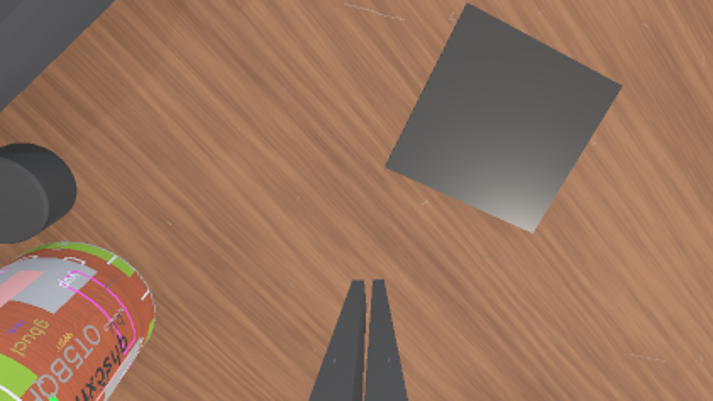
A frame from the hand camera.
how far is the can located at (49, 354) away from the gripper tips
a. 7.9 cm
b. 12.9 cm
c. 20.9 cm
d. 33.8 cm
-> b
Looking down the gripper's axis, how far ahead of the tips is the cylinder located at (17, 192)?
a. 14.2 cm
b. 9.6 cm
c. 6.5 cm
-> c
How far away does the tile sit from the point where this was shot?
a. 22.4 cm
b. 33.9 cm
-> a
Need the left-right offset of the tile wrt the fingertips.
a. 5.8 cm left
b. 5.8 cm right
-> b
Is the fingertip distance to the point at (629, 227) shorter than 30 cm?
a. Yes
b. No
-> a
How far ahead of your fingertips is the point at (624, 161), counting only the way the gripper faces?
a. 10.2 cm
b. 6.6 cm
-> a
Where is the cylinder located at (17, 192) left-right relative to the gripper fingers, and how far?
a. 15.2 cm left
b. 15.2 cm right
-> a
